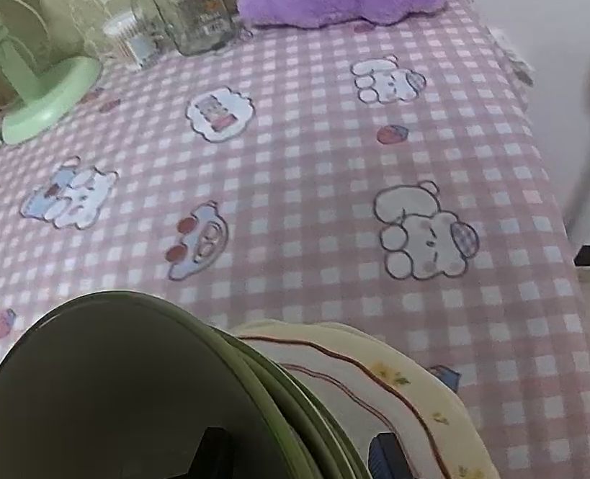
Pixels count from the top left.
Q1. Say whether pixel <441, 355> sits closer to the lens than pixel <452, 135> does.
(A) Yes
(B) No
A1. A

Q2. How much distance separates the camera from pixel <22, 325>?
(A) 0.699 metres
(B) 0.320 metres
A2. B

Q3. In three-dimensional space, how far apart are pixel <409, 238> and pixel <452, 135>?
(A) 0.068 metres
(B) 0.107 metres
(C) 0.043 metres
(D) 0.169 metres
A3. B

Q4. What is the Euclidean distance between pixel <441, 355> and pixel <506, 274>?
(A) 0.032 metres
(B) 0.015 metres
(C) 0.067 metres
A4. C

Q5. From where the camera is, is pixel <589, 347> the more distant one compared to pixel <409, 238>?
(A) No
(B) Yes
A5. A

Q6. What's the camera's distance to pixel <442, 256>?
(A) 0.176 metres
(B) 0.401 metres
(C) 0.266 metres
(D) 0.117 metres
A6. C

